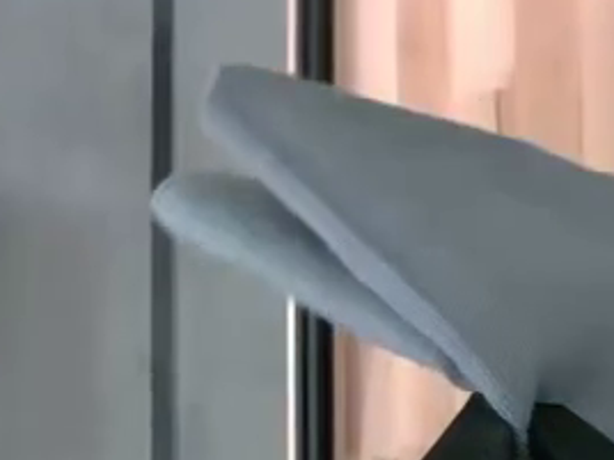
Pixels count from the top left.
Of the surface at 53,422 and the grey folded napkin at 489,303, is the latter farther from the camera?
No.
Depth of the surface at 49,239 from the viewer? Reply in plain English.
Maybe 2.23 meters.
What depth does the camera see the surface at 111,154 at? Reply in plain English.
Maybe 2.10 meters.
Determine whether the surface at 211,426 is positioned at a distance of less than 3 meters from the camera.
Yes.
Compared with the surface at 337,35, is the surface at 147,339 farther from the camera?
Yes.
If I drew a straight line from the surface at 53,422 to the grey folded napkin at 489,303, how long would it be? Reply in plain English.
Approximately 2.22 meters.
